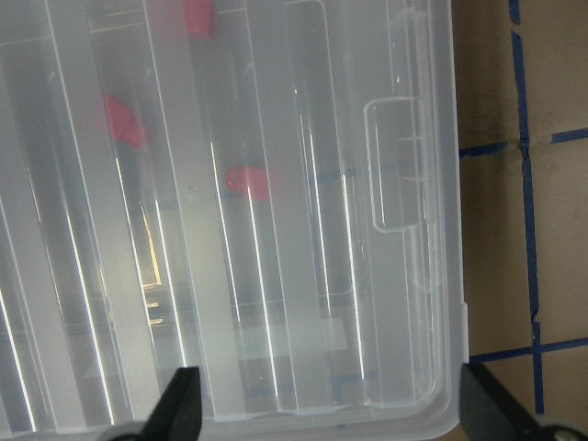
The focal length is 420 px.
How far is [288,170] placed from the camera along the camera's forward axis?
33.7 cm

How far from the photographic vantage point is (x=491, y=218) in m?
0.465

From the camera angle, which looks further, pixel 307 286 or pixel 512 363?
pixel 512 363

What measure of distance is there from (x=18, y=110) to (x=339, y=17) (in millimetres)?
253

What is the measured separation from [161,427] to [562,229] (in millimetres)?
485

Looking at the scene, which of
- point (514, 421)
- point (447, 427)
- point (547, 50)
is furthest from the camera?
point (547, 50)

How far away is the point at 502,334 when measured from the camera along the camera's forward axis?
49.0 cm

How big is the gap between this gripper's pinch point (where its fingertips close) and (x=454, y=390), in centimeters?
19.0

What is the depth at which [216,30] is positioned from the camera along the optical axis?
321mm

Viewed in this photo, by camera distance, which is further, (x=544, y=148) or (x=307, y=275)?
(x=544, y=148)

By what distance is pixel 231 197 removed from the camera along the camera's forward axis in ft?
1.119

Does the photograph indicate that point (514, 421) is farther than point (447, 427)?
No

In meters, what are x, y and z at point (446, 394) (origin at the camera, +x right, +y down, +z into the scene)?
(0.109, 0.131, 0.314)

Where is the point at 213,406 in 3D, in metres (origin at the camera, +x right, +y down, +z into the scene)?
(-0.072, 0.159, 0.358)

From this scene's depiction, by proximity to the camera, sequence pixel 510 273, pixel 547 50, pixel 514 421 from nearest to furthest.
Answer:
pixel 514 421
pixel 547 50
pixel 510 273

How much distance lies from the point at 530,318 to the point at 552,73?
0.269 meters

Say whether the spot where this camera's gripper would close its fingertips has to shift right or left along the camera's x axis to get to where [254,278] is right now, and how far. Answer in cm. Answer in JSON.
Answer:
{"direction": "left", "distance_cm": 4.8}

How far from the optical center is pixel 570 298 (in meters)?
0.482

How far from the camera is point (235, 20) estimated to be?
320 mm

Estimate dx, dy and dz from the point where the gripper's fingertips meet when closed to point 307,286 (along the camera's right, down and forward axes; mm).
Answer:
(-4, -4, 187)

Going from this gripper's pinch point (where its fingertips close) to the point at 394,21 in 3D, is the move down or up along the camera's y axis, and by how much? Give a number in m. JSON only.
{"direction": "up", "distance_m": 0.197}

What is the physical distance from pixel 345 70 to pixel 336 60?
0.010m

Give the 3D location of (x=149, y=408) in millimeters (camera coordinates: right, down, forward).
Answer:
(-125, 159, 352)

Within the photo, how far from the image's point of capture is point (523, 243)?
0.470m

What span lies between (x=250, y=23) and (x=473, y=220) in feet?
1.014

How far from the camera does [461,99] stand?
0.442 m

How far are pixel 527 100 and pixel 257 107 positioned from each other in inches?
11.59
